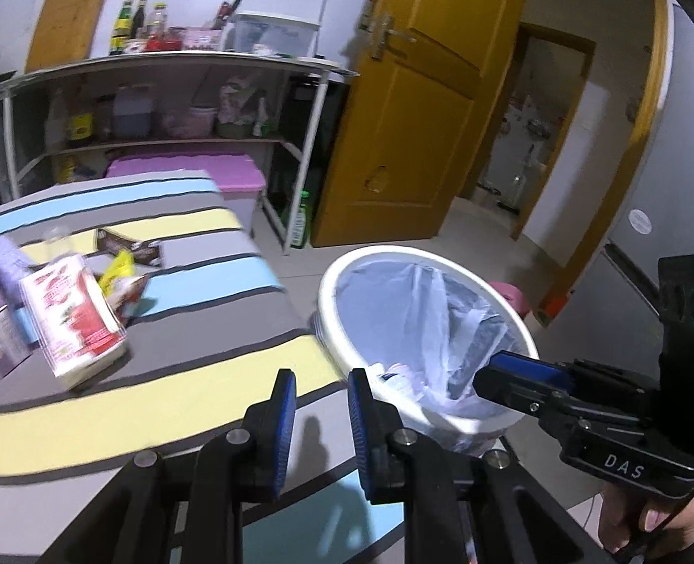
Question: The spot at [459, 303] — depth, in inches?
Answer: 15.3 inches

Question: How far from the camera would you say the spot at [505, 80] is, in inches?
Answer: 82.3 inches

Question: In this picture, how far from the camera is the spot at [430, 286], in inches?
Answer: 15.4 inches

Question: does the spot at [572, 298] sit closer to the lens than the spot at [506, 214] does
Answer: Yes

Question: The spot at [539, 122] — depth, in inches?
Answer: 108.0 inches

